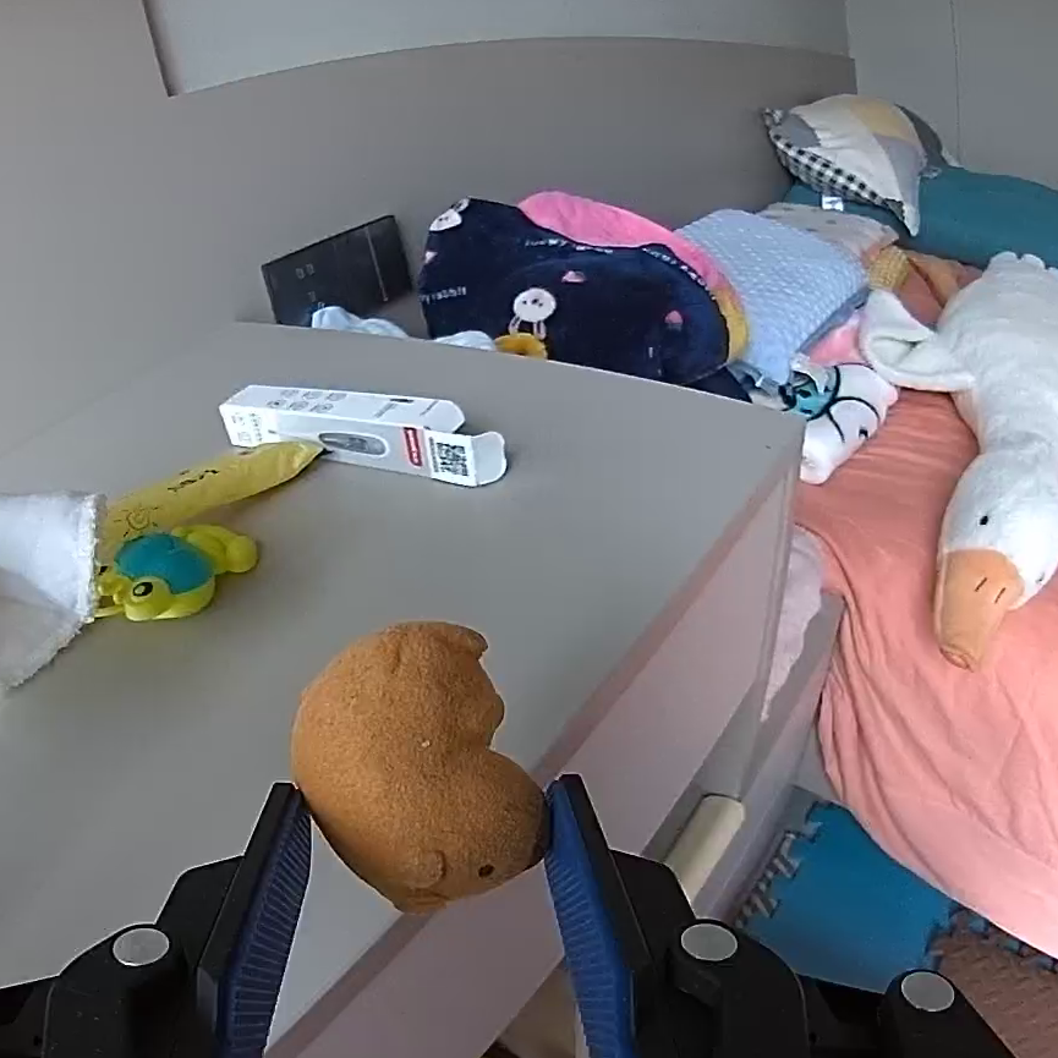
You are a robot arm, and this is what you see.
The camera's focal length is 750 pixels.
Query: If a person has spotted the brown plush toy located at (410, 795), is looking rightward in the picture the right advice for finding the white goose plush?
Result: yes
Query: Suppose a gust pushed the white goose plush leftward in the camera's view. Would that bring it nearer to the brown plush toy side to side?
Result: yes
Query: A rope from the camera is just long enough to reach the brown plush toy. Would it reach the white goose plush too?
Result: no
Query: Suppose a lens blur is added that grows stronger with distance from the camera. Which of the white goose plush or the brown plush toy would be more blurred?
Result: the white goose plush
